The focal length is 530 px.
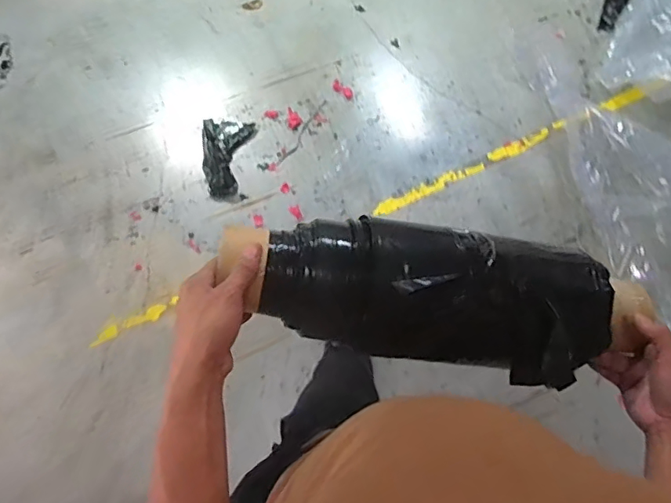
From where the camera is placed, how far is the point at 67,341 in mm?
1585

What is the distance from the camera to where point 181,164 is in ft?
5.85

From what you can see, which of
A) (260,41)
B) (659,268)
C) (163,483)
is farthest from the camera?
(260,41)

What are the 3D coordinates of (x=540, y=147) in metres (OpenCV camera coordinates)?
(0.709, -0.359, 1.831)

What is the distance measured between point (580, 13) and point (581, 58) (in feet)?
0.71

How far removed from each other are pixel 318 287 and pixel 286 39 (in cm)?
163.6

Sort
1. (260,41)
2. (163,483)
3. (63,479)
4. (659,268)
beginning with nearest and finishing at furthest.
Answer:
(163,483)
(63,479)
(659,268)
(260,41)

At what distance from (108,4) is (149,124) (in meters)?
0.51

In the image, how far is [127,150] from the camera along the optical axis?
5.840 feet

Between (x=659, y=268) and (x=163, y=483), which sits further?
(x=659, y=268)

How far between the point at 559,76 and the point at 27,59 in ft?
6.19

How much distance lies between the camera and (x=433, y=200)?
1.83 m

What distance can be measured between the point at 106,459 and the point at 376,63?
1.58 metres

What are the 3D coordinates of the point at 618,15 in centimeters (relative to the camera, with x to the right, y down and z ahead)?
(107.1, -89.6, 200.8)

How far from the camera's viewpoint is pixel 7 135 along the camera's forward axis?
1.78m

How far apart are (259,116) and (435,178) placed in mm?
639

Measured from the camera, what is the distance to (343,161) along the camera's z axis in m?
1.81

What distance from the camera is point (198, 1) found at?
1.99m

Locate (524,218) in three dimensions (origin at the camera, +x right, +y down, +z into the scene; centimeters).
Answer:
(64.0, -11.0, 179.0)

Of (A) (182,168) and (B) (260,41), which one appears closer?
(A) (182,168)

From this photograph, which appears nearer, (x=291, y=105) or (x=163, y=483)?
(x=163, y=483)

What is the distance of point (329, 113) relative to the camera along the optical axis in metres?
1.86

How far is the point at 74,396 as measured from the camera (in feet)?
5.09
